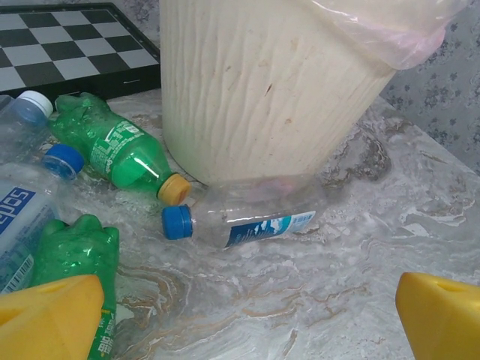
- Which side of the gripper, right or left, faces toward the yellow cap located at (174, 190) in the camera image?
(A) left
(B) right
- A
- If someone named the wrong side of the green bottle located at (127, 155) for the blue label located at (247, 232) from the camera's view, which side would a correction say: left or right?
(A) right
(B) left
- A
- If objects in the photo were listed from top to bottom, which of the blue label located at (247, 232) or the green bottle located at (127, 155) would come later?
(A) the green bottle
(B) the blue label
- B
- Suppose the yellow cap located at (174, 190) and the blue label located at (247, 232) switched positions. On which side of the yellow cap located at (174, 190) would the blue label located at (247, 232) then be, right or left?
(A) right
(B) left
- B
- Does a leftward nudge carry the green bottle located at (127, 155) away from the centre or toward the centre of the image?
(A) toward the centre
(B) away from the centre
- B
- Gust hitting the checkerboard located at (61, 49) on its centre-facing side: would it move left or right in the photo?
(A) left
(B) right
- A
